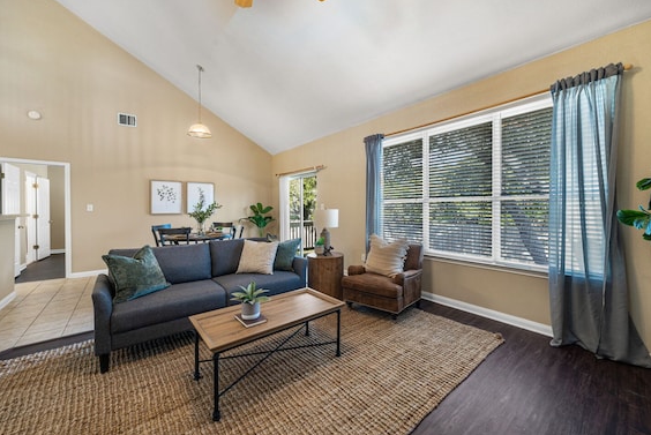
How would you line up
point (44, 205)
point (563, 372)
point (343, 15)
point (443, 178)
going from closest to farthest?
point (563, 372) < point (343, 15) < point (443, 178) < point (44, 205)

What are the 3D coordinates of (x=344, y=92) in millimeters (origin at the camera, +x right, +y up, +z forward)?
(311, 1903, 3809)

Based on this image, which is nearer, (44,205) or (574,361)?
(574,361)

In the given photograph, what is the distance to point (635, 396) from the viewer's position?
165 centimetres

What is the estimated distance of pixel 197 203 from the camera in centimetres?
596

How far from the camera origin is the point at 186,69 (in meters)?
4.92

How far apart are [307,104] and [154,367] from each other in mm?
4006

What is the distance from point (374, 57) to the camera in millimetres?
3041

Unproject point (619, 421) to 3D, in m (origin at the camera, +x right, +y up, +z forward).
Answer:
(1.77, -1.22, 1.48)

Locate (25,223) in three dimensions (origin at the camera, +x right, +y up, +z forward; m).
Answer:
(-6.26, -0.10, 5.84)

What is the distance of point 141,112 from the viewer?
5353 millimetres

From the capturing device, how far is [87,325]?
9.75 feet

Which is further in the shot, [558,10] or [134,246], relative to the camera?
[134,246]

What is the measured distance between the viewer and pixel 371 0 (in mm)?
2449

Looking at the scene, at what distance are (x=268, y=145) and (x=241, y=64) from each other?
8.46 ft

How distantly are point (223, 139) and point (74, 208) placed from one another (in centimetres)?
303

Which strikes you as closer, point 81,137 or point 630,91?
point 630,91

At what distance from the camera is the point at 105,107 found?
16.6 feet

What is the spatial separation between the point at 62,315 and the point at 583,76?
596 cm

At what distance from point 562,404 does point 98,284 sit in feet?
11.9

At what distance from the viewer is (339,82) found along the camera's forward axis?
3.66 meters

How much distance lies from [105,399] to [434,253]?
338 centimetres

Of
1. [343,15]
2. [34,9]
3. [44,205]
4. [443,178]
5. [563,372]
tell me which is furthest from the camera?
[44,205]
